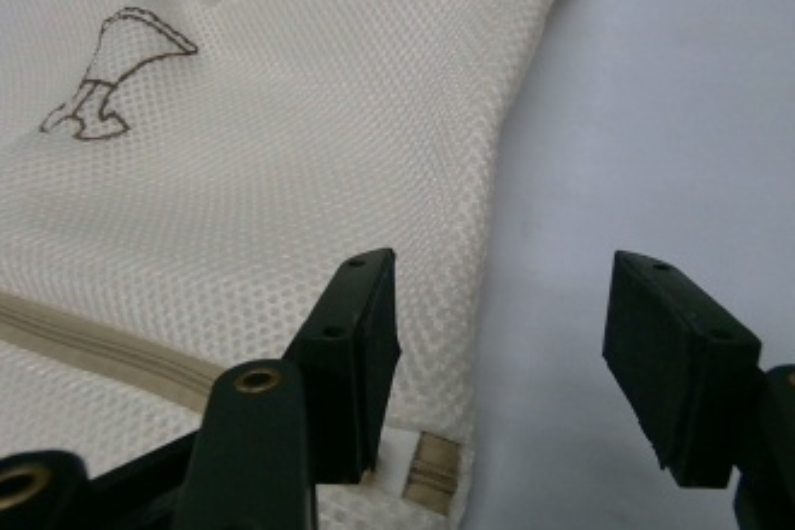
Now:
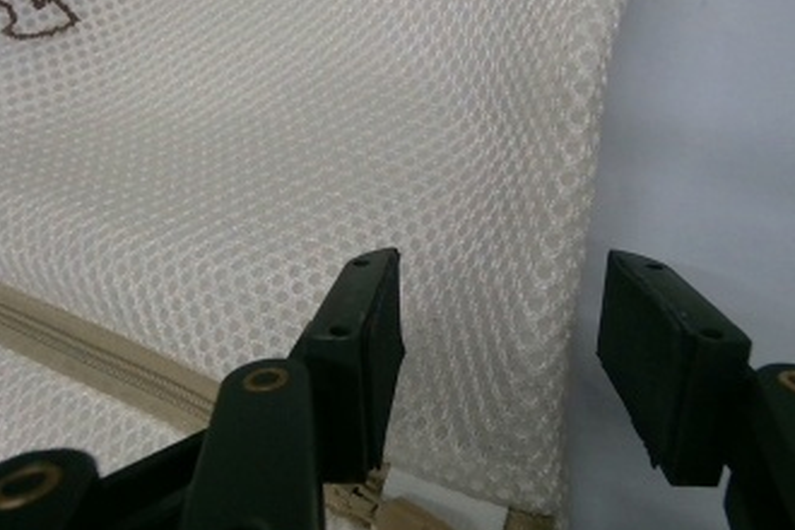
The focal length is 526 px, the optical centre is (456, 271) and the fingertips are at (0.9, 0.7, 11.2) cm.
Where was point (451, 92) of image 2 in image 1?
[396, 165]
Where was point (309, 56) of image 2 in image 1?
[297, 147]
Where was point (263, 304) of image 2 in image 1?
[248, 311]
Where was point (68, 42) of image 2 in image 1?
[120, 142]
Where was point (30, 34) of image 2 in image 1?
[93, 137]
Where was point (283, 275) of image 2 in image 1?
[263, 290]
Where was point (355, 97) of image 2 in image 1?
[327, 170]
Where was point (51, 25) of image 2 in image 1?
[110, 131]
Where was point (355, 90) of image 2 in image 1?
[328, 166]
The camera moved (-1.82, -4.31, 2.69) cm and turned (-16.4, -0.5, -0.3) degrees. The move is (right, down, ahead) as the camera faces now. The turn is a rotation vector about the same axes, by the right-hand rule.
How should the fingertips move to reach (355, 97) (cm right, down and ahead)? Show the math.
Match in image 1: (327, 170)
Lens distortion: small
With the camera's turn undone = (327, 170) rotated by (16.4, 0.5, 0.3) degrees = (320, 0)
Disparity in y = 0 − 97 = -97 px
Pixels from centre = 0 − 271 = -271 px
Depth = (focal length × move down − pixels from centre × move ahead) / disparity = (526 × (-4.31) − (-271) × 2.69) / (-97) = (-2267.06 − (-728.99)) / (-97) = -1538.07 / (-97) = 15.9 cm
Right of the camera = (x − centre x) × depth / focal length = (355 − 456) × 15.9 / 526 = -3.1 cm
Down from the camera = (y − centre y) × depth / focal length = (97 − 271) × 15.9 / 526 = -5.3 cm
From the fingertips = (right, down, depth) − fingertips = (-3.1, -5.3, 15.9) − (0.9, 0.7, 11.2) = (-4.0, -6.0, 4.7) cm
Is that point where the fingertips would close? no
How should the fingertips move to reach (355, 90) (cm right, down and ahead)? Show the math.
Match in image 1: (328, 166)
Lens distortion: small
With the camera's turn undone = (328, 166) rotated by (16.4, 0.5, 0.3) degrees = (320, -5)
Disparity in y = -5 − 90 = -95 px
Pixels from centre = -5 − 271 = -276 px
Depth = (focal length × move down − pixels from centre × move ahead) / disparity = (526 × (-4.31) − (-276) × 2.69) / (-95) = (-2267.06 − (-742.44)) / (-95) = -1524.62 / (-95) = 16.0 cm
Right of the camera = (x − centre x) × depth / focal length = (355 − 456) × 16.0 / 526 = -3.1 cm
Down from the camera = (y − centre y) × depth / focal length = (90 − 271) × 16.0 / 526 = -5.5 cm
From the fingertips = (right, down, depth) − fingertips = (-3.1, -5.5, 16.0) − (0.9, 0.7, 11.2) = (-4.0, -6.2, 4.8) cm
Is that point where the fingertips would close? no
